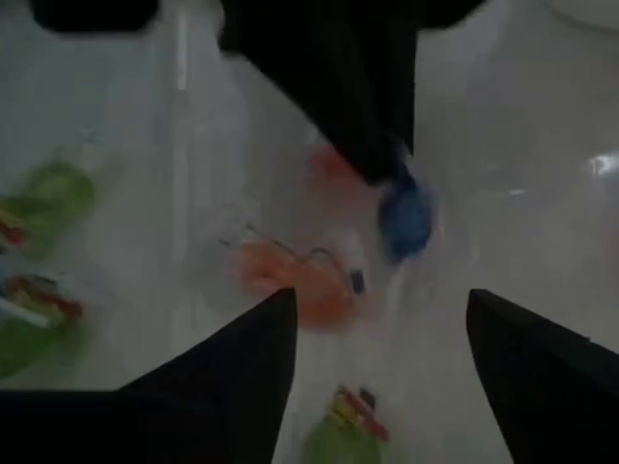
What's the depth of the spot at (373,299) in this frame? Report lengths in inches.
6.8
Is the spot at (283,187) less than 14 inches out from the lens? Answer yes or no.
yes
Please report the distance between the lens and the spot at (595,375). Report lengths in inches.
2.3
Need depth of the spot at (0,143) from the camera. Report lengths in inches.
9.0
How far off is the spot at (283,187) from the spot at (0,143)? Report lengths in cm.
14.8
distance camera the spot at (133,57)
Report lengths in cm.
26.8
